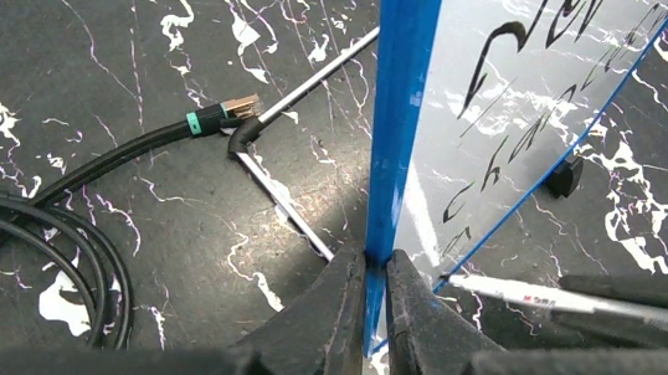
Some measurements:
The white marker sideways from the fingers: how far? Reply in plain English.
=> 2.6 inches right.
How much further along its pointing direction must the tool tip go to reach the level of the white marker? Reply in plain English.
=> Estimated 1.9 inches.
